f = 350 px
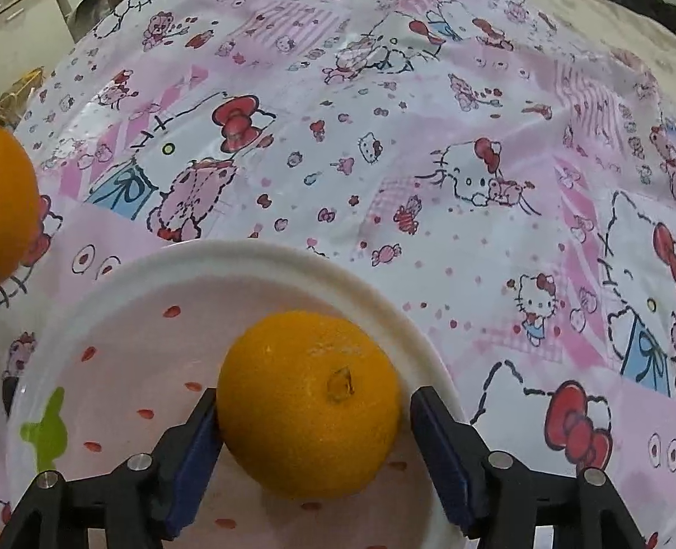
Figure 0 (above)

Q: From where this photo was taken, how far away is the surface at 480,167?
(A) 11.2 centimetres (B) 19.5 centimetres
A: (B)
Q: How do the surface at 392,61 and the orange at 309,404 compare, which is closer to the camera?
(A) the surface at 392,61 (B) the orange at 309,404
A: (B)
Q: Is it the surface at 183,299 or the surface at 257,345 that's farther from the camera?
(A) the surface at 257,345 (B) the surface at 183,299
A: (B)
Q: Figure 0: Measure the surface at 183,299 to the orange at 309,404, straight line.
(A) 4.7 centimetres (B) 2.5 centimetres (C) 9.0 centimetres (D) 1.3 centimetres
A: (C)
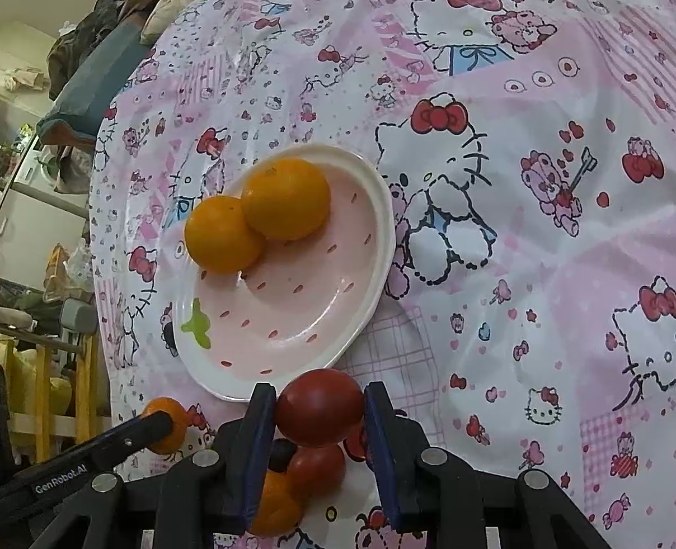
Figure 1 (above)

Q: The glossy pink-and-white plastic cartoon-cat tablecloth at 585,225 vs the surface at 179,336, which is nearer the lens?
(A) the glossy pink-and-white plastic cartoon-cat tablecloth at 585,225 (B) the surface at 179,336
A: (A)
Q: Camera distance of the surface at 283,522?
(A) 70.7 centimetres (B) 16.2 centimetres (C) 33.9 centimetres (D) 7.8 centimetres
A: (B)
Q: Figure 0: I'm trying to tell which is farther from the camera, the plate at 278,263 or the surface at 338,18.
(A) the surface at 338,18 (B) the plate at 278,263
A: (A)
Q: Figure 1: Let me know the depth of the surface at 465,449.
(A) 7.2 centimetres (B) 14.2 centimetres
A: (B)
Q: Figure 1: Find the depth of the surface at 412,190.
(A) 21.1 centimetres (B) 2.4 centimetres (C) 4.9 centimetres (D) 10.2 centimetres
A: (A)
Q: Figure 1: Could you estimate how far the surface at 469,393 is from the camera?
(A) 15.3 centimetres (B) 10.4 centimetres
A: (A)
